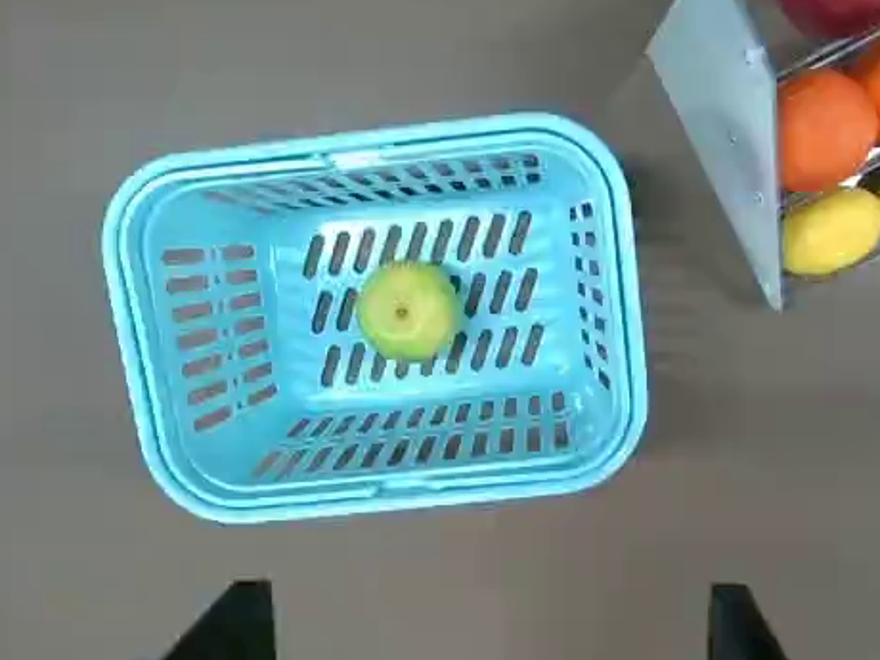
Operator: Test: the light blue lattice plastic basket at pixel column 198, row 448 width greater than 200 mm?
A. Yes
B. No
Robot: A.
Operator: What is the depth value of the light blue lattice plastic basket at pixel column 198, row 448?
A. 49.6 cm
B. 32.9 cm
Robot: A.
